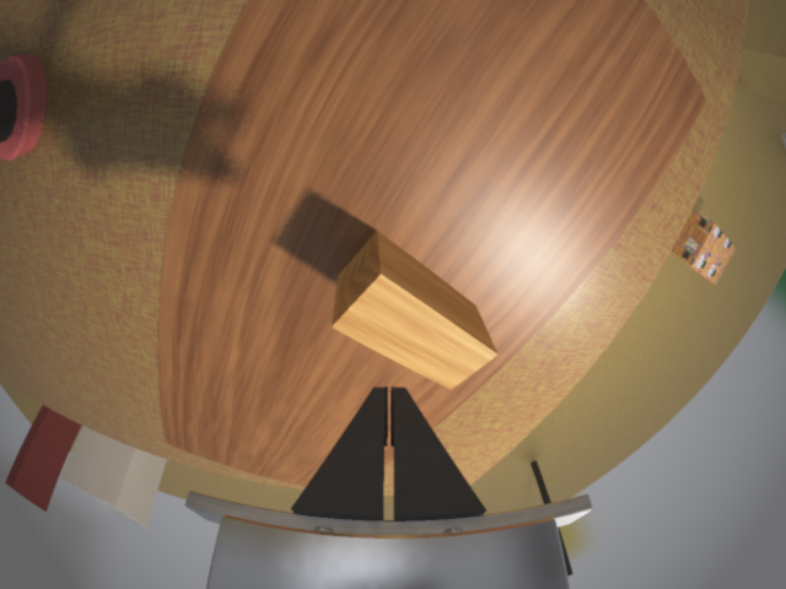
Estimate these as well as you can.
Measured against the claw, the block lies right.
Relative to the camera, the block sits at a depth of 0.169 m.
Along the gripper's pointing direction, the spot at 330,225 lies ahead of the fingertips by 0.106 m.
